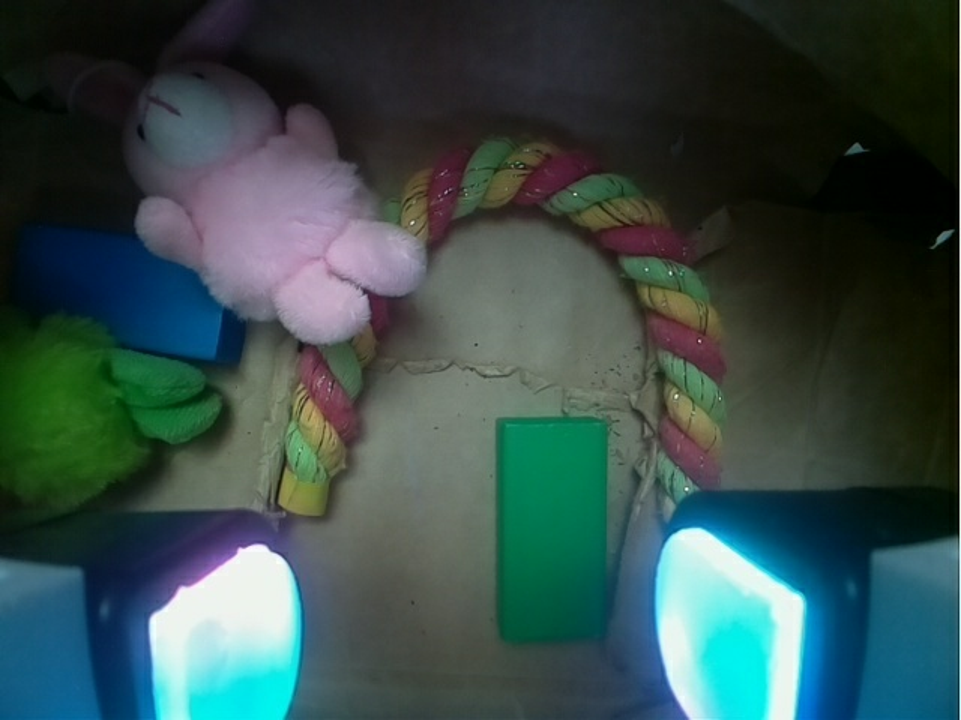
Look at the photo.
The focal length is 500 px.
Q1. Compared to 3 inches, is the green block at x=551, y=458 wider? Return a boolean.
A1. False

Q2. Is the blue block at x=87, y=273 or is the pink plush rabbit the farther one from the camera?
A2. The blue block

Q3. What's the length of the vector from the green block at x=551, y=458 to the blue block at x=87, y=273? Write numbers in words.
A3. Five inches

